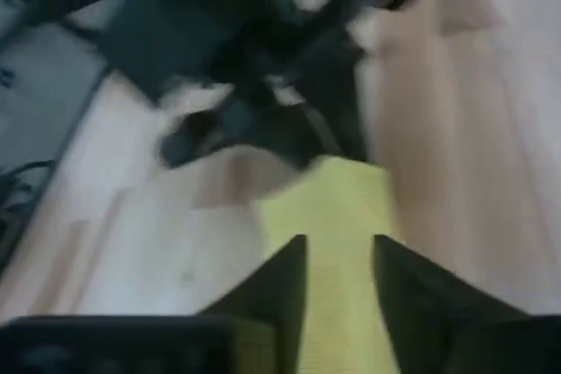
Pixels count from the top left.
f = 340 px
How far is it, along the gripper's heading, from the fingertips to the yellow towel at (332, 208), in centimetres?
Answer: Still 5.7 cm.
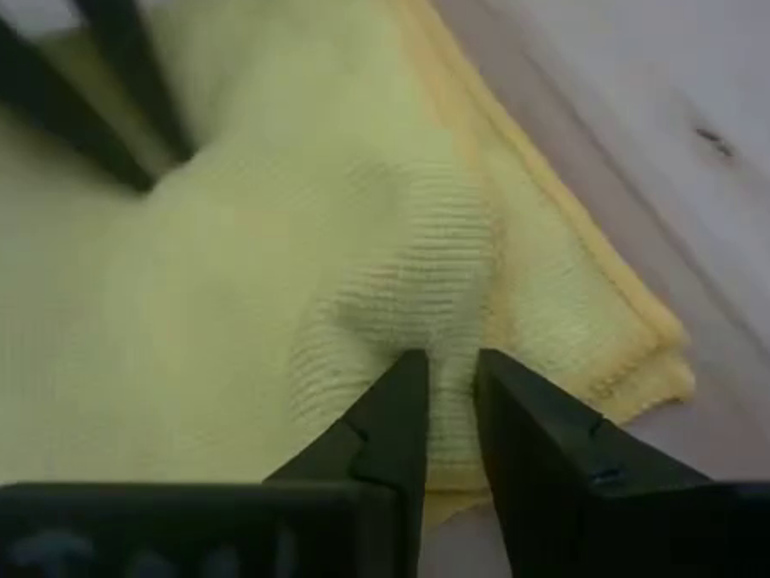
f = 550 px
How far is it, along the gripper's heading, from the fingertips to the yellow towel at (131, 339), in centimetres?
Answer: Still 1.5 cm.
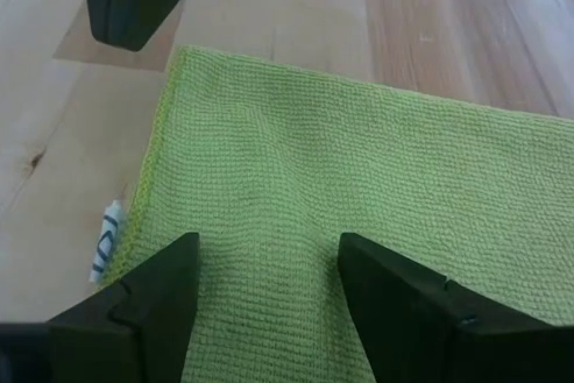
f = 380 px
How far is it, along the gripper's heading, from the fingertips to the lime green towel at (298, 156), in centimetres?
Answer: Still 3.3 cm.
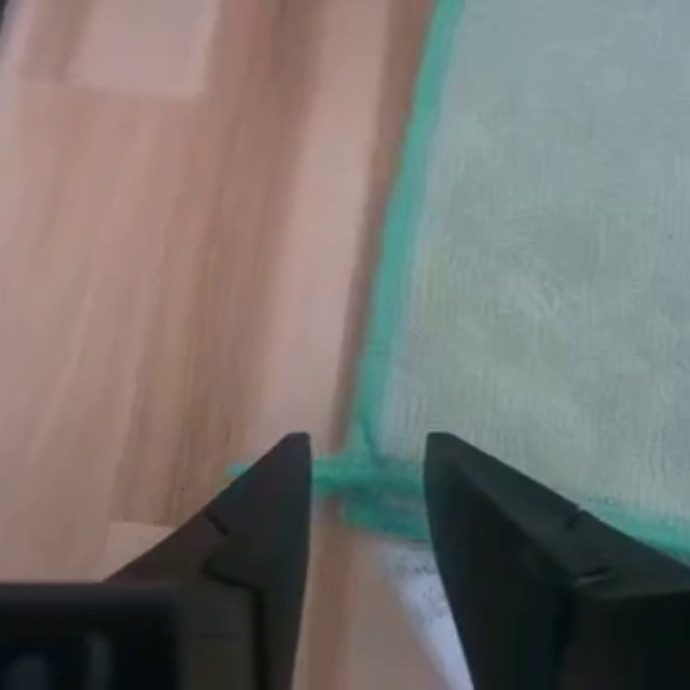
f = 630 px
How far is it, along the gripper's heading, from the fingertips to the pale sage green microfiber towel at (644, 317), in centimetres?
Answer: Still 3.8 cm.
